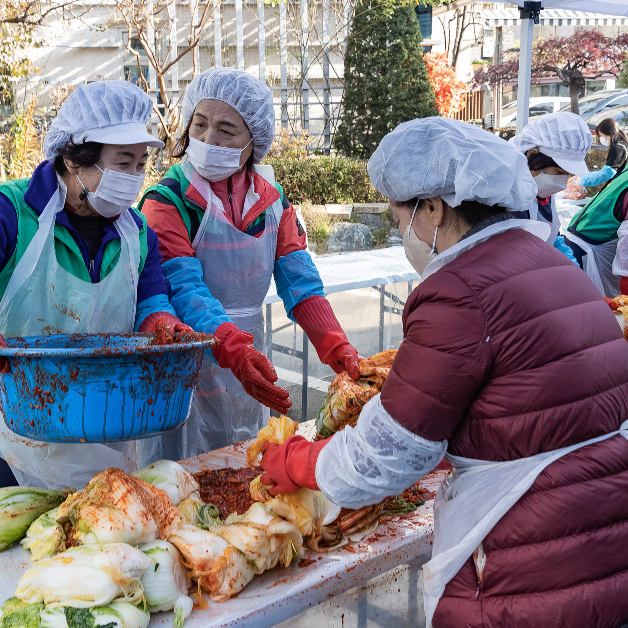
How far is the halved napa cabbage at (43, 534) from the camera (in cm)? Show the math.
Endpoints: (22, 546), (62, 528)
True span ≈ 10.7 cm
Span in the image = √((62 − 22)² + (546 − 528)²) = 44 px
Focal length ≈ 750 px
Distance from the camera = focal length × true span / span in the image = 750 × 10.7 / 44 = 182.4 cm
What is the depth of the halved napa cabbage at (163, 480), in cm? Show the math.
Endpoints: (131, 474), (198, 489)
True span ≈ 18.7 cm
Span in the image = √((198 − 131)² + (489 − 474)²) = 69 px
Distance from the camera = focal length × true span / span in the image = 750 × 18.7 / 69 = 203.3 cm
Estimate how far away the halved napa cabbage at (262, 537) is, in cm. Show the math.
Endpoints: (233, 513), (289, 564)
True span ≈ 18.3 cm
Span in the image = √((289 − 233)² + (564 − 513)²) = 76 px
Distance from the camera = focal length × true span / span in the image = 750 × 18.3 / 76 = 180.6 cm
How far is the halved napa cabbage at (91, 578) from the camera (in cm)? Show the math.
Endpoints: (18, 580), (148, 567)
True span ≈ 27.0 cm
Span in the image = √((148 − 18)² + (580 − 567)²) = 131 px
Distance from the camera = focal length × true span / span in the image = 750 × 27.0 / 131 = 154.6 cm
